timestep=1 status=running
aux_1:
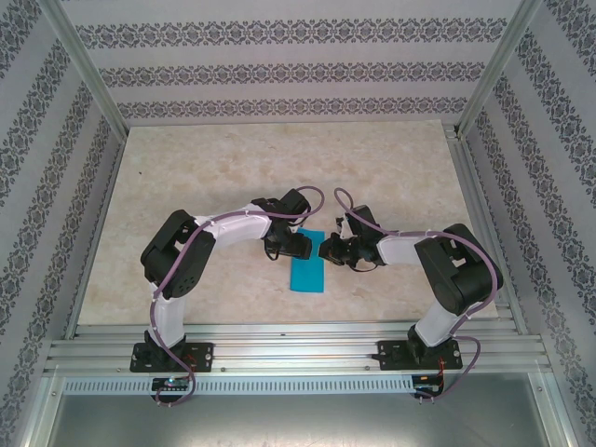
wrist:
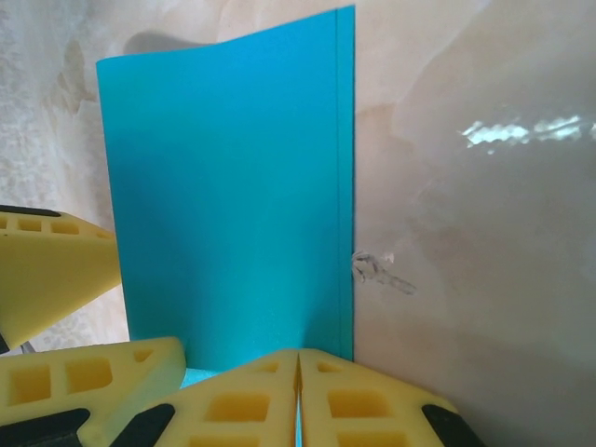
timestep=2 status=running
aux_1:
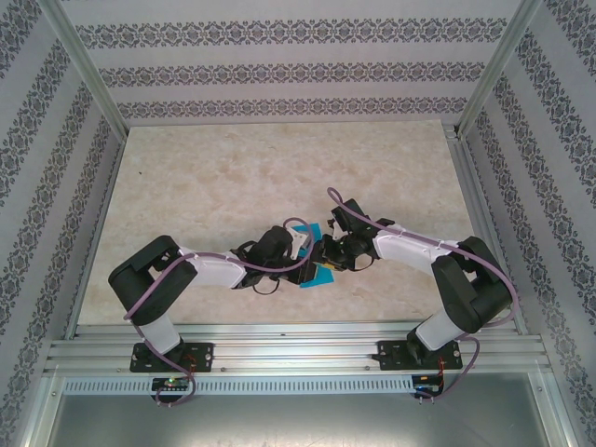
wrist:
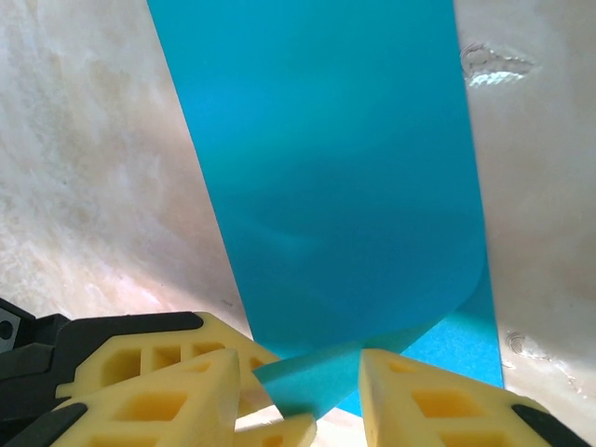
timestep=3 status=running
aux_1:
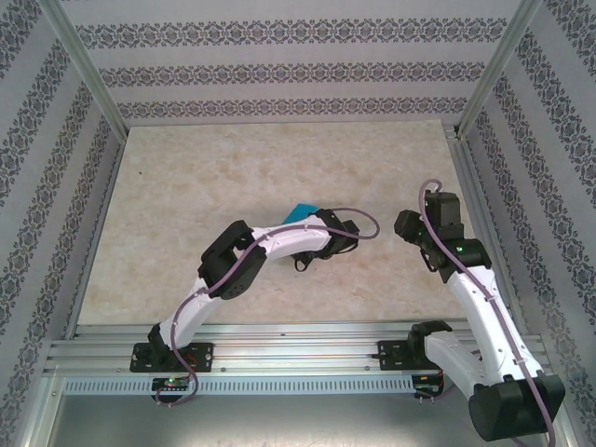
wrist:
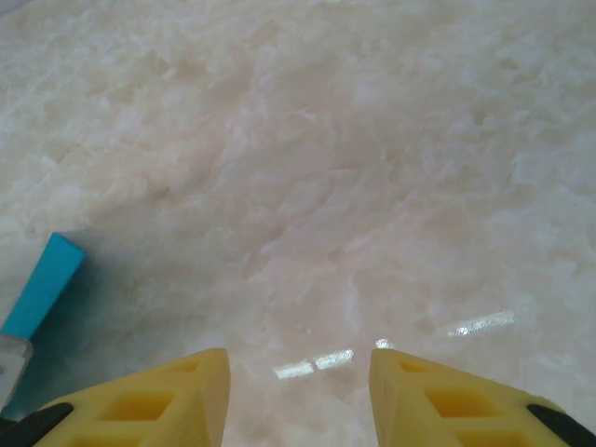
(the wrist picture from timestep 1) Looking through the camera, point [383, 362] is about 7.5 cm away.
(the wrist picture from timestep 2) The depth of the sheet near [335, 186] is 11.0 cm.
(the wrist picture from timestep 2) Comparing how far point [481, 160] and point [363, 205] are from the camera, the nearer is point [481, 160].
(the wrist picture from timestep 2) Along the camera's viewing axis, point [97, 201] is 20.3 cm out.
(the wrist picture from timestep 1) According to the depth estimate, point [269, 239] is 8.6 cm from the camera.
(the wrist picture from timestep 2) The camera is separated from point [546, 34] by 7.0 cm.
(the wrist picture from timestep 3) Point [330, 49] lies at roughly 32.0 cm from the camera.
